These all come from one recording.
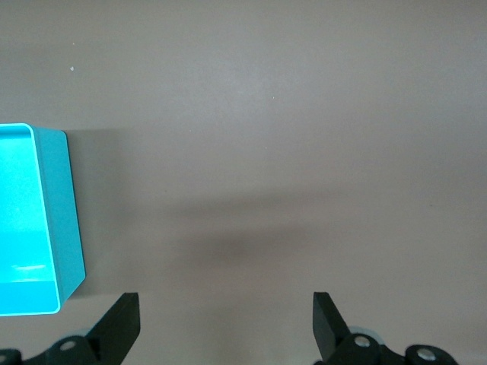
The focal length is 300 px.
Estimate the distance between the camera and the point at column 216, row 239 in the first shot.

0.585 m

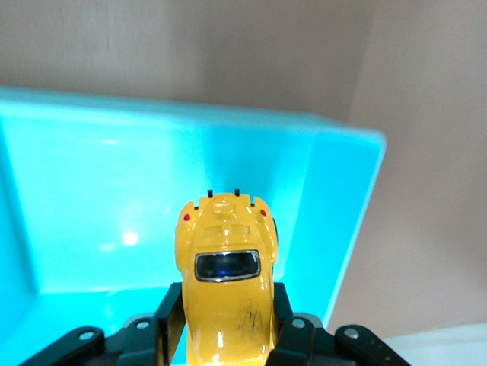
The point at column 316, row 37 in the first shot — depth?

0.522 m

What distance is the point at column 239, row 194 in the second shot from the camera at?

0.149 m

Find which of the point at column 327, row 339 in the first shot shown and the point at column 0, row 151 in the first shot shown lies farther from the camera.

the point at column 0, row 151 in the first shot shown

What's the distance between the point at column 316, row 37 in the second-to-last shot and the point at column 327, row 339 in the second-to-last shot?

0.526 m

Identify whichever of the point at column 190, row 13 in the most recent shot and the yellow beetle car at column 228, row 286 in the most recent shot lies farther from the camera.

the point at column 190, row 13 in the most recent shot

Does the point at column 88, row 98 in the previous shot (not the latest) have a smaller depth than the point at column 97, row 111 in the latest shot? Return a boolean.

false

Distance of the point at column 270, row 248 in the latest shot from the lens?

0.144 m

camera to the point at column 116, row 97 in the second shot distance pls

0.254 m

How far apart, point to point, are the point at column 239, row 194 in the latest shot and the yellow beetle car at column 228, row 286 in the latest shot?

0.045 m

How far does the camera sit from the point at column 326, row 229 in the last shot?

0.279 m

